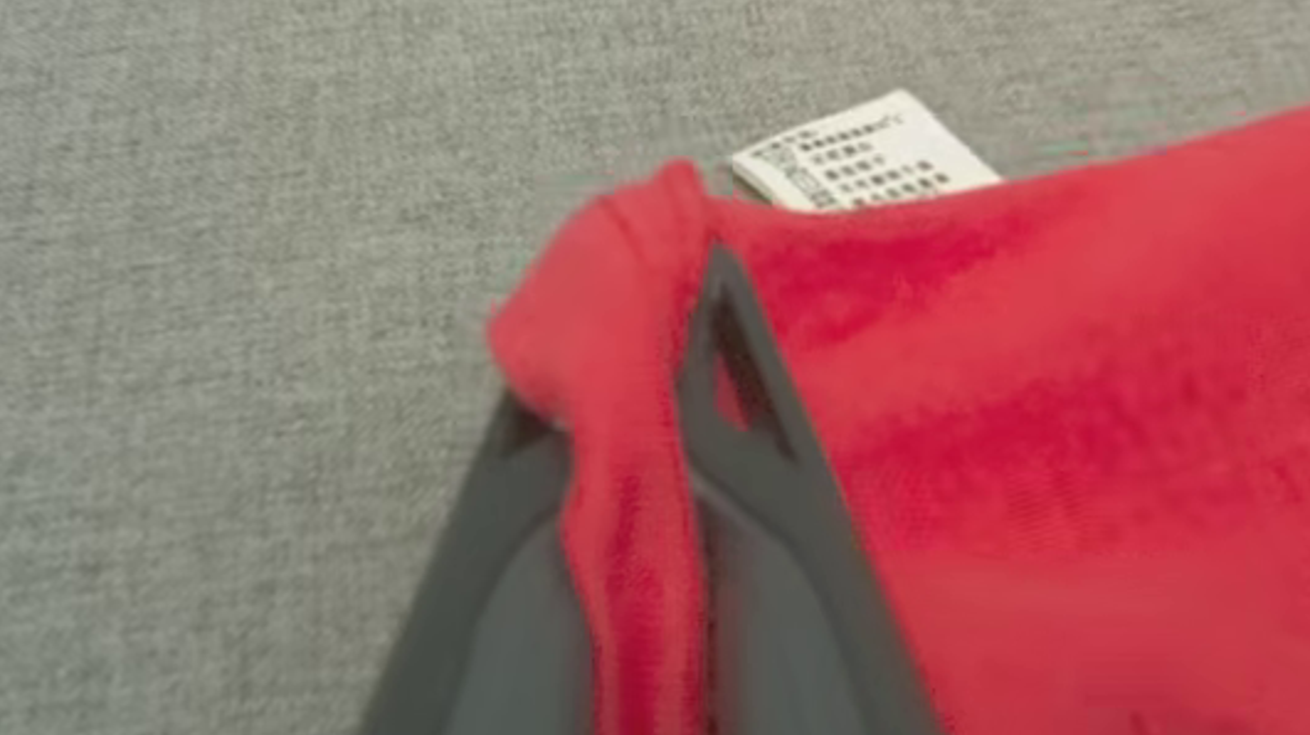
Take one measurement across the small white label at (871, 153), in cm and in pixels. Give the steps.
Real size: about 2.9 cm
Edges: (735, 183), (957, 135)
Size in pixels = sqrt((957 - 735)^2 + (183 - 135)^2) = 227 px
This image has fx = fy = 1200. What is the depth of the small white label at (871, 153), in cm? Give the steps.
Depth = focal length * real size / size in pixels = 1200 * 2.9 / 227 = 15.3 cm
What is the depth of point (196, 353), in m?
0.13
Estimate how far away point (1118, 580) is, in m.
0.11
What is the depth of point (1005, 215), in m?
0.13
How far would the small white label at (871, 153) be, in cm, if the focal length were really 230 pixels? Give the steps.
Depth = focal length * real size / size in pixels = 230 * 2.9 / 227 = 2.9 cm
